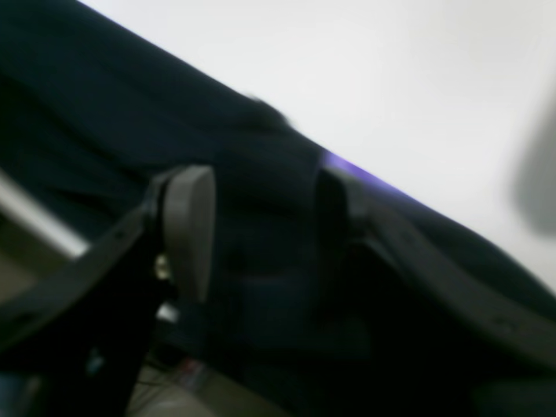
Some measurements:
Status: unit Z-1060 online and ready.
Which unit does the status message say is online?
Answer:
Z-1060
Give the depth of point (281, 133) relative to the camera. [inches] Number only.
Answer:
8.8
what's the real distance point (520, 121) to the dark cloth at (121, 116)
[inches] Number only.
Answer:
11.0
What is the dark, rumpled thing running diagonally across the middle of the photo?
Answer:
A dark cloth
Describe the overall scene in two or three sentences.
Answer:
A dark, rumpled cloth stretches diagonally across a plain white surface. Two blurry black gripper fingers reach up from the bottom of the view in front of it. The lower left corner shows a cluttered, out-of-focus area in brownish tones.
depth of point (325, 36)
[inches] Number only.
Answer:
9.0
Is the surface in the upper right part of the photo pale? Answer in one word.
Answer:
Yes
